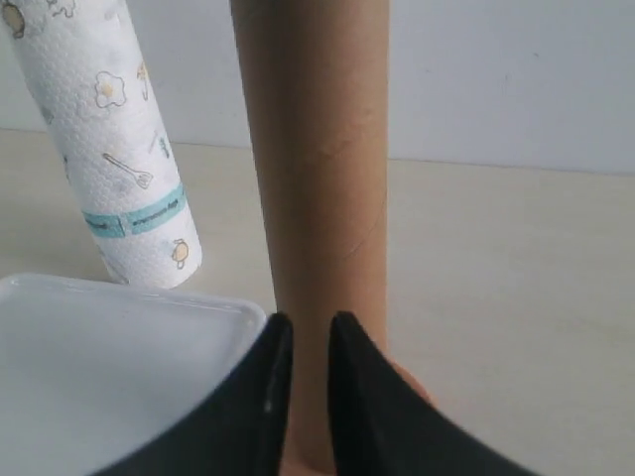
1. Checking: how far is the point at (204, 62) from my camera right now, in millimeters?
About 607mm.
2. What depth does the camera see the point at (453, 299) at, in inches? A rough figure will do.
Depth: 15in.
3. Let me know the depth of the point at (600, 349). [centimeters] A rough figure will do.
Roughly 33cm from the viewpoint.
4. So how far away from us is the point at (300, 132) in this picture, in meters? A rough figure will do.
I'd estimate 0.16m.
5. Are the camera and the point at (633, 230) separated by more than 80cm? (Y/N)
N
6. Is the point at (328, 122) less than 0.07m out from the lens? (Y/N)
N
